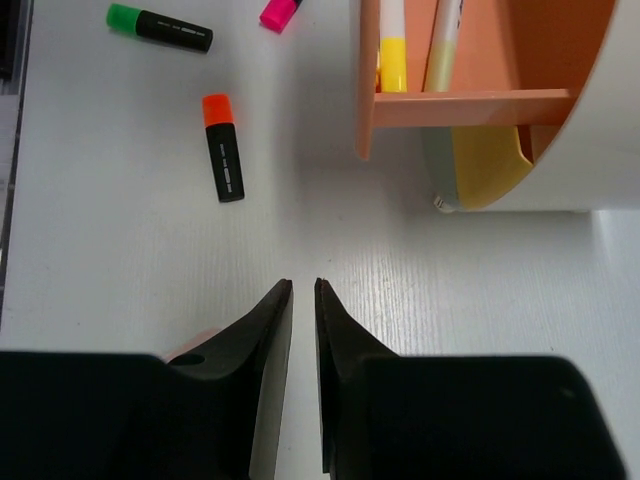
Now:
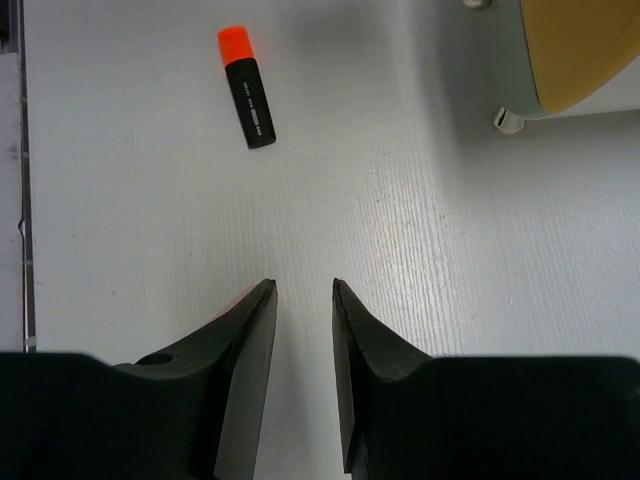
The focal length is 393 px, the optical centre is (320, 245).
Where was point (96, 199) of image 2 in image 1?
[73, 235]
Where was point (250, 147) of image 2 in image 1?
[220, 201]
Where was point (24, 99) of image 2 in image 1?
[17, 136]
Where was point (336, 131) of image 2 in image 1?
[299, 194]
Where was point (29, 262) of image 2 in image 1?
[1, 288]
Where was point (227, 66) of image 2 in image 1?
[207, 127]
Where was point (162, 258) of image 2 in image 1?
[128, 295]
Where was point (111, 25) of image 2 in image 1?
[108, 79]
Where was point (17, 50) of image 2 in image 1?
[17, 92]
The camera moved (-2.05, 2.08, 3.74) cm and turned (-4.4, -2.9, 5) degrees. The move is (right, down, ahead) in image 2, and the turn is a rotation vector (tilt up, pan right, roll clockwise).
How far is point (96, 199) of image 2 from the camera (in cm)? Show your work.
Same point in image 1: (73, 235)
Lens distortion: small
Corrected for the turn = (73, 235) rotated by (4.4, 2.9, -5) degrees = (98, 226)
Parallax in y = 226 - 199 = 27 px
Pixels from centre = 226 - 245 = -19 px
Depth = (focal length × move down - pixels from centre × move ahead) / parallax = (393 × 2.08 - (-19) × 3.74) / 27 = (817.44 - (-71.06)) / 27 = 888.5 / 27 = 32.9 cm
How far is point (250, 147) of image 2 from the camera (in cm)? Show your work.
Same point in image 1: (220, 201)
Lens distortion: small
Corrected for the turn = (220, 201) rotated by (4.4, 2.9, -5) degrees = (235, 179)
Parallax in y = 179 - 147 = 32 px
Pixels from centre = 179 - 245 = -66 px
Depth = (focal length × move down - pixels from centre × move ahead) / parallax = (393 × 2.08 - (-66) × 3.74) / 32 = (817.44 - (-246.84)) / 32 = 1064.28 / 32 = 33.3 cm
